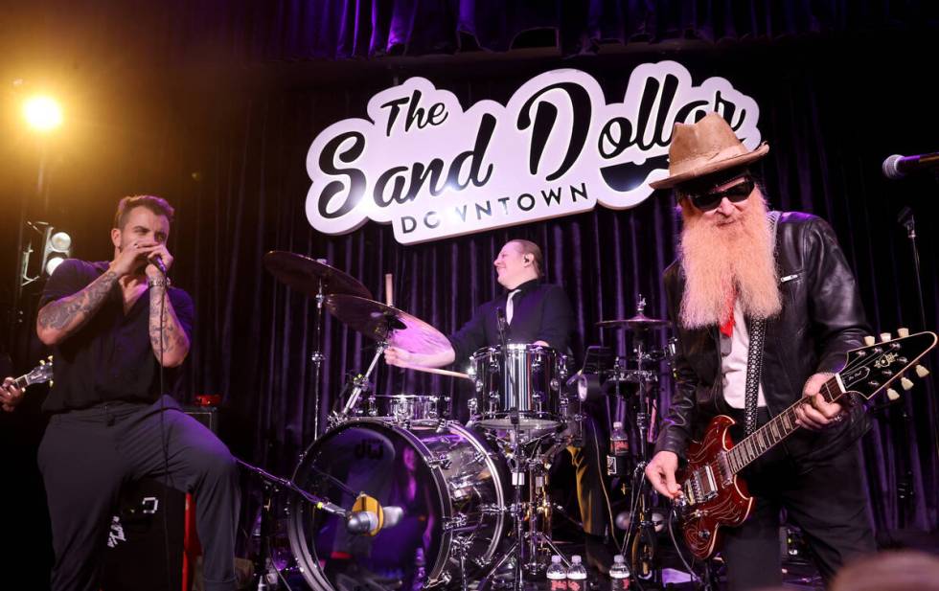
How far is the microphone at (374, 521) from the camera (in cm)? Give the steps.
Edges: (346, 525), (403, 516)
Real size parallel to the image plane ~ 34.5 cm
Apparent size = sqrt((403 - 346)**2 + (525 - 516)**2) = 58 px
Focal length ~ 710 px
Depth = focal length * real size / apparent size = 710 * 34.5 / 58 = 422.3 cm
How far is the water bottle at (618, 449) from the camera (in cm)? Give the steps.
Edges: (619, 421), (617, 477)
Real size parallel to the image plane ~ 38.0 cm
Apparent size = sqrt((619 - 617)**2 + (477 - 421)**2) = 56 px
Depth = focal length * real size / apparent size = 710 * 38.0 / 56 = 481.8 cm
